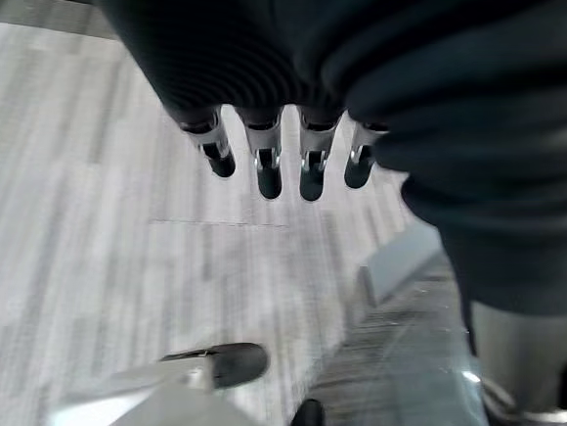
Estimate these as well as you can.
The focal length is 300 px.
[request] Determine whether the spot at (x=50, y=290) is positioned at a distance of less than 36 centimetres from the camera. (Y/N)
[reply] N
[request] Is the spot at (x=186, y=217) farther from the camera than the spot at (x=131, y=292), or is it the other way around?
[reply] the spot at (x=186, y=217)
[request] Who's farther from the camera here, the spot at (x=323, y=131) or the spot at (x=541, y=375)?
[reply] the spot at (x=323, y=131)
